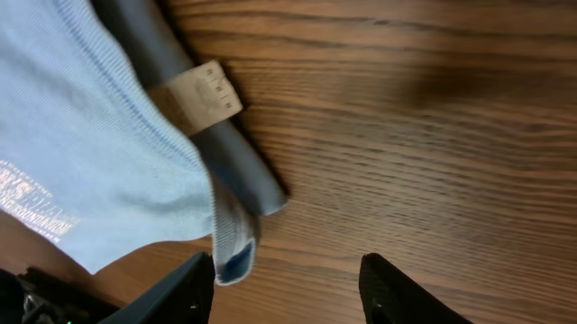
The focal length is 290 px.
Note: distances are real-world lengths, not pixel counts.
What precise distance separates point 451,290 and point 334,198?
80mm

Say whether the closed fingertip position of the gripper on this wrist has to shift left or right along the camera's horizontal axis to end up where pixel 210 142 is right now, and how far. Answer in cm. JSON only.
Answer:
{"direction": "left", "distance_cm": 3.9}

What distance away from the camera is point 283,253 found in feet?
0.64

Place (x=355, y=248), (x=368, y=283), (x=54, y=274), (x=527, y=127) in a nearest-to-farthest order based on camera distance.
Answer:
(x=368, y=283)
(x=527, y=127)
(x=355, y=248)
(x=54, y=274)

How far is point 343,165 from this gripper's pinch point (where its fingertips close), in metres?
0.07

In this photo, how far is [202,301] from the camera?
84 millimetres

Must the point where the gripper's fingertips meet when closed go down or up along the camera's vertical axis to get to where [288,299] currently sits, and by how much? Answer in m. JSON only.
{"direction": "down", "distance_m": 0.070}

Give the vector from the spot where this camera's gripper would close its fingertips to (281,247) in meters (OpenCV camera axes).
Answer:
(-0.003, 0.022, 0.099)

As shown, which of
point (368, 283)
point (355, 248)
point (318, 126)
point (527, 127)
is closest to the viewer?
point (368, 283)

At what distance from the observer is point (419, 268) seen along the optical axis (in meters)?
0.16

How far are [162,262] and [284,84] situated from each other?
220mm

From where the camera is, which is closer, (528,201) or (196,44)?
(528,201)

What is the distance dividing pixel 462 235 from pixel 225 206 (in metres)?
0.12

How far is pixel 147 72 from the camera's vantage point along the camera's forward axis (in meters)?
0.14

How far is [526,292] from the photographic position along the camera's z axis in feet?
0.46

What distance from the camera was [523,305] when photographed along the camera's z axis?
14.3 centimetres

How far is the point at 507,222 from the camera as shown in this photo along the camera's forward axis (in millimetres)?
127

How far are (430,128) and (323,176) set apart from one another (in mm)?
57

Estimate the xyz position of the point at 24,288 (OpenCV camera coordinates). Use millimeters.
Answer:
(-394, 193, 439)

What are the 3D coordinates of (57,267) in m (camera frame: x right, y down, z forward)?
(-0.319, 0.150, 0.404)

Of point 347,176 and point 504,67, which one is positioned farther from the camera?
point 347,176

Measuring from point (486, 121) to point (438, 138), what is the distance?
18 millimetres

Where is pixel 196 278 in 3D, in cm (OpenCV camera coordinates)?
(-2.4, 3.2, 7.9)

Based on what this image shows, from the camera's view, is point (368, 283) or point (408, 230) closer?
point (368, 283)

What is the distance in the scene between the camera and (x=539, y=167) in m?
0.11

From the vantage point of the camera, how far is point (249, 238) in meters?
0.17

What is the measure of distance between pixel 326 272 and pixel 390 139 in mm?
102
